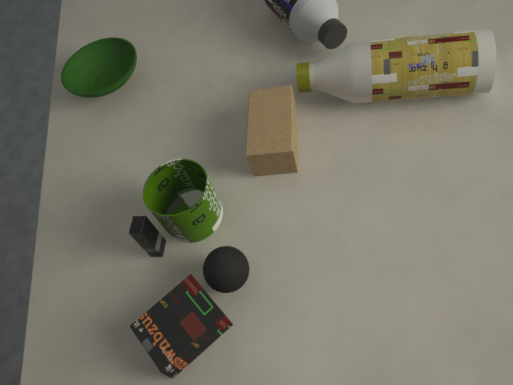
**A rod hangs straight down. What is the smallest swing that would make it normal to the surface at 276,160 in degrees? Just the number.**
90

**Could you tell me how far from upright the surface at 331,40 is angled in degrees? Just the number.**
0

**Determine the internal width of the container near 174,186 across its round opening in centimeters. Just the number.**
5.8

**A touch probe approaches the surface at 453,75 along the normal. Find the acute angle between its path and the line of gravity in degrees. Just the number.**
66

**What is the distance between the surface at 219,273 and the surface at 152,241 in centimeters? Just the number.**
7.9

